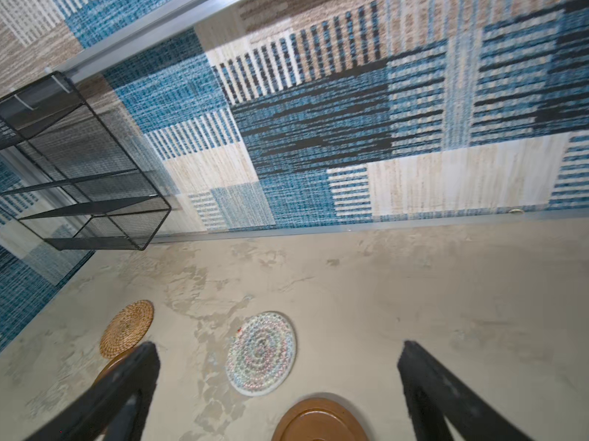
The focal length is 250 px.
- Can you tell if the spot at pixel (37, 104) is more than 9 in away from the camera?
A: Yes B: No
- A: Yes
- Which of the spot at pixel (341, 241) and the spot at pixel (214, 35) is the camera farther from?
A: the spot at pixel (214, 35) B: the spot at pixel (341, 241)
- B: the spot at pixel (341, 241)
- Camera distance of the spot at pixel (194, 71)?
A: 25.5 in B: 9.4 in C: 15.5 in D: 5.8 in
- C: 15.5 in
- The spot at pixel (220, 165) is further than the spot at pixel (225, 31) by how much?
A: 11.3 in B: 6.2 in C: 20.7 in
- B: 6.2 in
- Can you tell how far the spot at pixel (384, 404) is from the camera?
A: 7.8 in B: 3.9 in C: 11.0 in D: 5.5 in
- C: 11.0 in
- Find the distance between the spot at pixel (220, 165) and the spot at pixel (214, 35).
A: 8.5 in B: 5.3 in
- A: 8.5 in
